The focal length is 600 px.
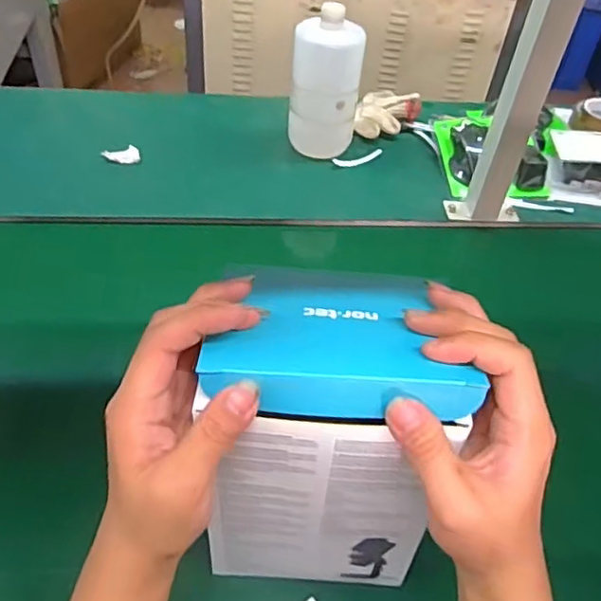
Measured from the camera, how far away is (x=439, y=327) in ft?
1.063

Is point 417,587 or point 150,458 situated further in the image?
point 417,587

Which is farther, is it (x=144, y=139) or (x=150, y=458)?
(x=144, y=139)

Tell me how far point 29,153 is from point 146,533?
742 millimetres

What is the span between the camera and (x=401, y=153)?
93.0 cm

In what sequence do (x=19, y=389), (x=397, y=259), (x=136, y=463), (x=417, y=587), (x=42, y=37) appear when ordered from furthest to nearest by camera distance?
(x=42, y=37)
(x=397, y=259)
(x=19, y=389)
(x=417, y=587)
(x=136, y=463)

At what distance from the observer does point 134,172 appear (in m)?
0.857

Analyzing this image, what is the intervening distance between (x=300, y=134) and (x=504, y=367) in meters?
0.671

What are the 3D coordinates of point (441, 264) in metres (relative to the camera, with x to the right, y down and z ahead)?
(0.198, -0.050, 0.848)

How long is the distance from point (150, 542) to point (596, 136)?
0.956m

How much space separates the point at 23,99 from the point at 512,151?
0.797 m

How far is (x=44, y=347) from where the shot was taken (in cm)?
68.7

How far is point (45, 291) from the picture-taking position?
0.717 meters

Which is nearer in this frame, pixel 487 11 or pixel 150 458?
pixel 150 458

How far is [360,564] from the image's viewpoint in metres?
0.454

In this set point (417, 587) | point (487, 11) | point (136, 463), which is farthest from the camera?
point (487, 11)

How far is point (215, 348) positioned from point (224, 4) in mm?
1744

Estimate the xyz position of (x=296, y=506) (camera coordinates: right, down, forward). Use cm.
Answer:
(-0.3, 13.2, 38.6)

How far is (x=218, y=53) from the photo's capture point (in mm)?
1892

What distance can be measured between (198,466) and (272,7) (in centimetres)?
179.4

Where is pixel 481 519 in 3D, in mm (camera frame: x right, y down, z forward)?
(89, 108, 298)

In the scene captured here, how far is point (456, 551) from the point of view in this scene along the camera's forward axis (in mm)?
307

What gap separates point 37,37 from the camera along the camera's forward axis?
6.850 feet
